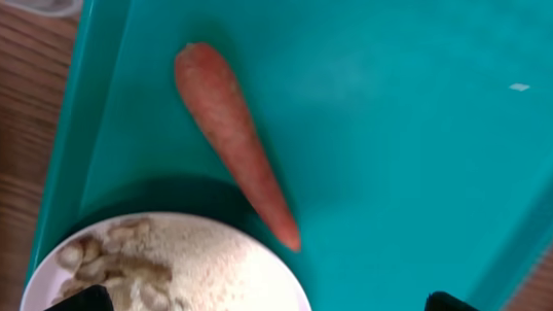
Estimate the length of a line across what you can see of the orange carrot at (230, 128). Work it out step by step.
Physical size ≈ 12.9 cm
Endpoints: (186, 47), (298, 249)
Apparent size = √((298 − 186)² + (249 − 47)²) = 231 px
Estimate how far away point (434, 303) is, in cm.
9.1
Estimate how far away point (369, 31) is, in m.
0.178
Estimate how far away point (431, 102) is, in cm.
19.3
